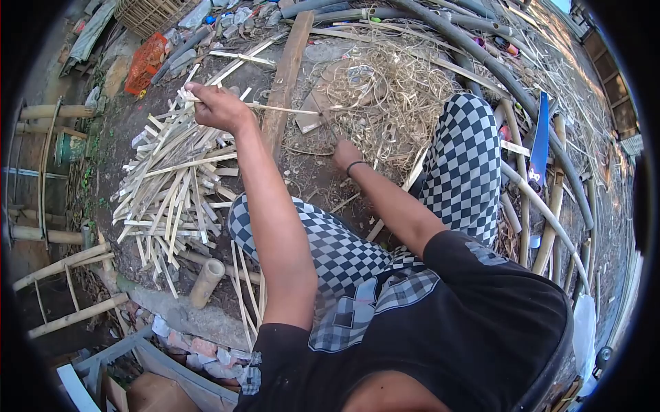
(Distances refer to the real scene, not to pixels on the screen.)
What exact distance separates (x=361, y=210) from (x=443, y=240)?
15.99 inches

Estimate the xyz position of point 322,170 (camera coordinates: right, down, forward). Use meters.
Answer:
(-0.014, -0.108, 0.692)

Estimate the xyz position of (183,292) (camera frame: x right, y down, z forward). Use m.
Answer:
(-0.667, 0.417, 0.753)

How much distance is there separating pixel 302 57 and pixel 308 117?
29.8 centimetres

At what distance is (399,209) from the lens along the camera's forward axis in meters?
0.391

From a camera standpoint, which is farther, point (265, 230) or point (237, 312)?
point (237, 312)

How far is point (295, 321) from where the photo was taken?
26.6 centimetres

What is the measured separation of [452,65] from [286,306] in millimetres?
961

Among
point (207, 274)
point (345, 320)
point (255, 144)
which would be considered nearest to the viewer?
point (345, 320)

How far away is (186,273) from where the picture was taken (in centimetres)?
76.7

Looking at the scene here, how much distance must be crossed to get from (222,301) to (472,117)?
0.987 m

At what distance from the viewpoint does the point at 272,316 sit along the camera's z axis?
0.885 feet

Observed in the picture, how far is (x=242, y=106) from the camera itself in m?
0.283

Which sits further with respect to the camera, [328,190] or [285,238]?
[328,190]

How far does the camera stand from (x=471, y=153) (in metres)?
0.307

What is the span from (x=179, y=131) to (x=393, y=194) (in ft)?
2.454

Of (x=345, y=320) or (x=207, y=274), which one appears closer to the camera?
(x=345, y=320)

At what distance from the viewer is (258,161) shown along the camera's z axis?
1.007 ft

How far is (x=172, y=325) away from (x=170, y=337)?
0.306 feet

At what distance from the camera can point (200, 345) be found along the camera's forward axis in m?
0.647

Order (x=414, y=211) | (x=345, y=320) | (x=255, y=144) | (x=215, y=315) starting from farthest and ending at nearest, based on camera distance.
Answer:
(x=215, y=315) → (x=414, y=211) → (x=255, y=144) → (x=345, y=320)

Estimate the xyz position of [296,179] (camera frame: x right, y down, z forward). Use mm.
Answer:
(-105, -79, 711)

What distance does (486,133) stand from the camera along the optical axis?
28.5 centimetres
